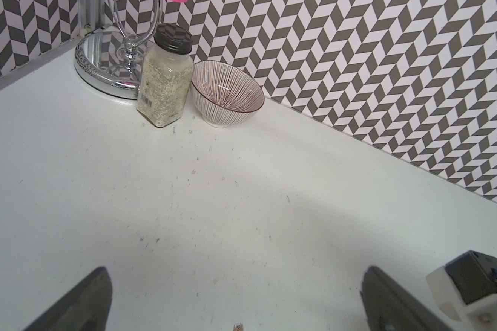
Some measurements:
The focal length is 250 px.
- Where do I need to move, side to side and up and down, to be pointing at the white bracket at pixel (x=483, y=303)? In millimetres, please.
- 175 mm right, 86 mm down
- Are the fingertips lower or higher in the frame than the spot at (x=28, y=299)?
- higher
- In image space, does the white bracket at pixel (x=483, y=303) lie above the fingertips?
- no
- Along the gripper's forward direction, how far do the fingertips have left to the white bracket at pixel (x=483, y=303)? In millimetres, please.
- 43 mm
